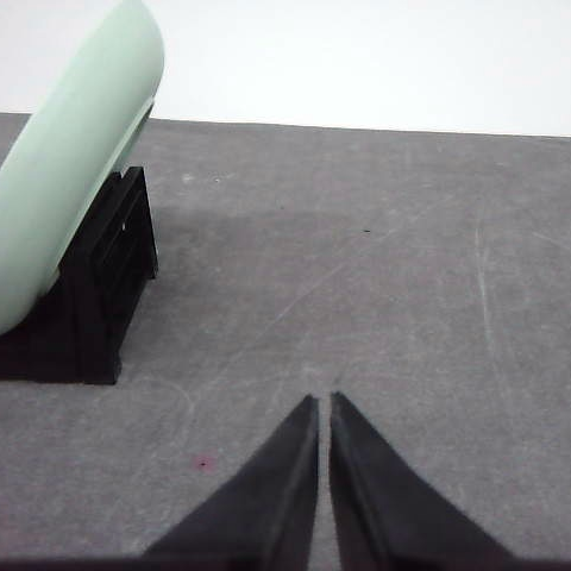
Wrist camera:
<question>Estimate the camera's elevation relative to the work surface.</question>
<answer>0.208 m.</answer>
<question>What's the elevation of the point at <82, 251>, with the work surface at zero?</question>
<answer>0.080 m.</answer>
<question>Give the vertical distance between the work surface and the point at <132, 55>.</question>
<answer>0.159 m.</answer>
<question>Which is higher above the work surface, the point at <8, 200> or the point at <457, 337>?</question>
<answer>The point at <8, 200>.</answer>
